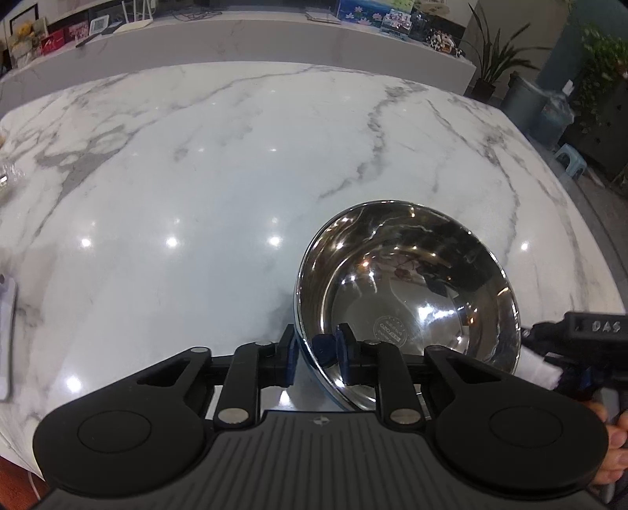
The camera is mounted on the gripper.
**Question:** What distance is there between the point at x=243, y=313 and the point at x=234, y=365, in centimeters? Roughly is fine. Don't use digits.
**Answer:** ten centimetres

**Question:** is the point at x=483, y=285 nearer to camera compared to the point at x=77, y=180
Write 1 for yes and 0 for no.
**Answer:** 1

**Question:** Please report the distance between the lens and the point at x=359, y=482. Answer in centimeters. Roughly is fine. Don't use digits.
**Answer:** four centimetres

